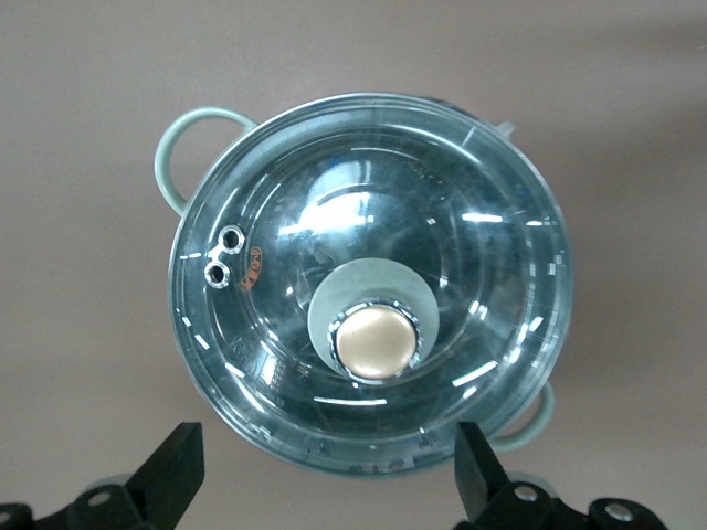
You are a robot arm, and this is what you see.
I'm trying to figure out if the spot at (206,102) or the spot at (518,406) is closer to the camera. Which?
The spot at (518,406).
By how much does the camera's distance to the spot at (113,103) exceed its distance to the knob at (378,340)? No need to be exact.
~15 centimetres.
